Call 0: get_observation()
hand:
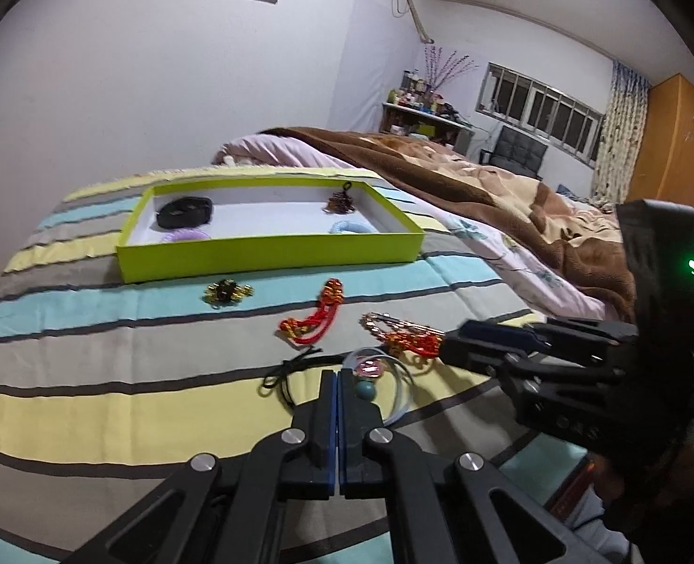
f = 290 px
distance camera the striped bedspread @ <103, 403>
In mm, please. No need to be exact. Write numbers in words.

One hundred ten millimetres.

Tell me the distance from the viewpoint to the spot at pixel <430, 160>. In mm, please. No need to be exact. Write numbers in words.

One thousand four millimetres.

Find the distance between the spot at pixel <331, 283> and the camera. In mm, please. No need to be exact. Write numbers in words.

Two hundred twenty-one millimetres.

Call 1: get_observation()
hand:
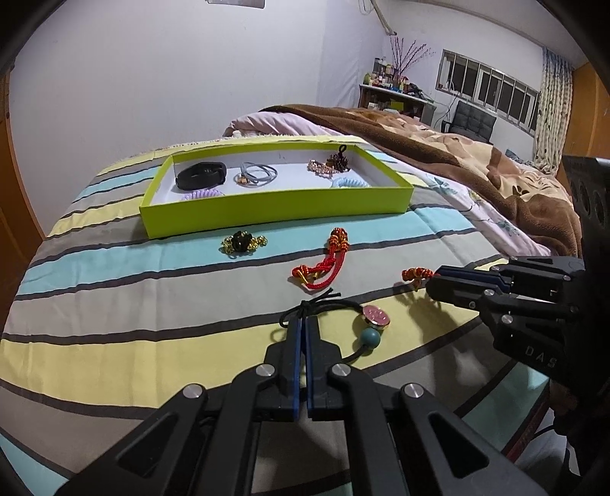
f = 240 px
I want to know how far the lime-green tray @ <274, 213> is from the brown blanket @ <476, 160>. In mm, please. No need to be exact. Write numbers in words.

One thousand four millimetres.

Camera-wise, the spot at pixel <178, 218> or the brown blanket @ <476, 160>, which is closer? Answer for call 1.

The spot at pixel <178, 218>.

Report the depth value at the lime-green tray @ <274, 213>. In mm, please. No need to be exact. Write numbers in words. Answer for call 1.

Two hundred five millimetres.

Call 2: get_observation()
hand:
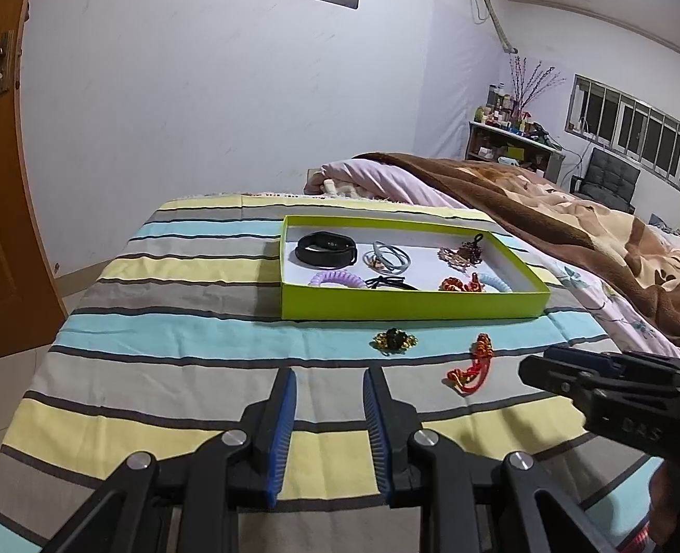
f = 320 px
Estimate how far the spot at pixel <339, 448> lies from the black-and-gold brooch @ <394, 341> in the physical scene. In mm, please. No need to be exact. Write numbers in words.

Ninety-eight millimetres.

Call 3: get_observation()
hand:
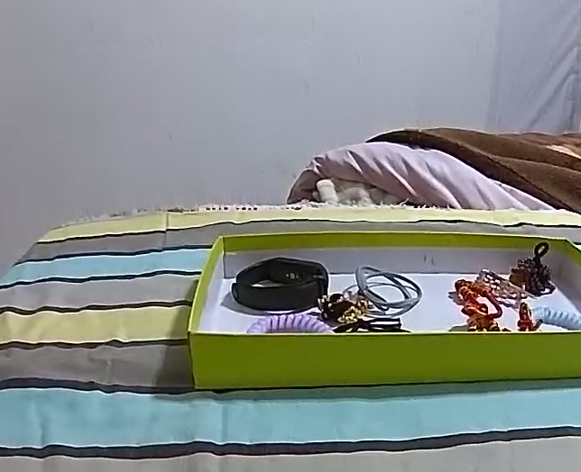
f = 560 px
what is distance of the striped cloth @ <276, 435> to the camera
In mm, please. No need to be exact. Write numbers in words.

Two hundred fifty-one millimetres.

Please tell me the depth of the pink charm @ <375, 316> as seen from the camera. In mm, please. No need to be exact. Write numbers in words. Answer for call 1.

One hundred forty millimetres.

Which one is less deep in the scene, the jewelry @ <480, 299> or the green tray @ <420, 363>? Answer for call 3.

The green tray.

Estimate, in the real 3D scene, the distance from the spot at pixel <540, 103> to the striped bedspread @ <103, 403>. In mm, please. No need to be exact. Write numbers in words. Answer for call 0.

Two thousand nine hundred forty-six millimetres.

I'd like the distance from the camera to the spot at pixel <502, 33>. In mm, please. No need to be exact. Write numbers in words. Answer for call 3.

One thousand eight hundred ninety-four millimetres.

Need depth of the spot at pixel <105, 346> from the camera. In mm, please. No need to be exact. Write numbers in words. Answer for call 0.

One hundred thirty-eight millimetres.

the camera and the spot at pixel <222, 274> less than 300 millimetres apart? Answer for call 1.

Yes.

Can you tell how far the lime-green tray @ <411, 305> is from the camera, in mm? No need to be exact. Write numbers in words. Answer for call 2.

Two hundred sixty-five millimetres.

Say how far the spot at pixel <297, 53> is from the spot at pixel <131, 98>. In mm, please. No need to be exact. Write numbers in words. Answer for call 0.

Nine hundred fifty millimetres.

